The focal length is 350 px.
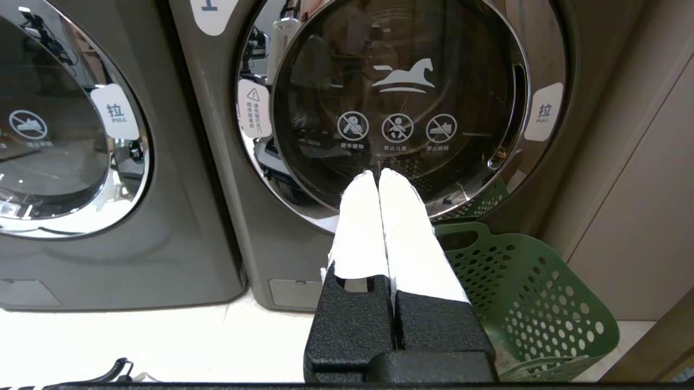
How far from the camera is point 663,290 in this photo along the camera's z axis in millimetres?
867

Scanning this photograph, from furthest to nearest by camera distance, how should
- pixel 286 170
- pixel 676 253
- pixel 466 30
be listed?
pixel 676 253, pixel 286 170, pixel 466 30

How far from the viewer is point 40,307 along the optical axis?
3.028ft

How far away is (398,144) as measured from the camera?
2.041ft

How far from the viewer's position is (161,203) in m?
0.732

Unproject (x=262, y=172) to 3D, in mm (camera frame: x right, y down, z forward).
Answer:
(-160, -40, 652)

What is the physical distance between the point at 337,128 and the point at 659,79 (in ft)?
1.658

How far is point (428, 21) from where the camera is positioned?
507mm

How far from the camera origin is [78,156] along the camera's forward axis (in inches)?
26.04

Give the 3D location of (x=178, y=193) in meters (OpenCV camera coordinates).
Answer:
(-0.349, -0.002, 0.722)

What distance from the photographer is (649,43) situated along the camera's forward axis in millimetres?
535

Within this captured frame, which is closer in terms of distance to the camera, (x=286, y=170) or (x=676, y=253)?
(x=286, y=170)

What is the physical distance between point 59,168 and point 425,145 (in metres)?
0.690

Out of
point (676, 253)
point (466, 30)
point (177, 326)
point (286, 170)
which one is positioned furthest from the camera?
point (177, 326)

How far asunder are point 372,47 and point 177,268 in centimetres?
68.9

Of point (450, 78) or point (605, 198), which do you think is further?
point (605, 198)

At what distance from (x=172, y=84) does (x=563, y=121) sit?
663 mm

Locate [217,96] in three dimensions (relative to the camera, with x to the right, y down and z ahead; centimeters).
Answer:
(-21.1, -15.7, 56.8)

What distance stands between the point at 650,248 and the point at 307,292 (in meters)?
0.779

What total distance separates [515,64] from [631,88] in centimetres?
21.0

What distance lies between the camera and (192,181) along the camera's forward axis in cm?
71.5

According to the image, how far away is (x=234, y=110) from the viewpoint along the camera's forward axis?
58.5 cm

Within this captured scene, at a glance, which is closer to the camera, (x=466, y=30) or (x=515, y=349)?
(x=466, y=30)
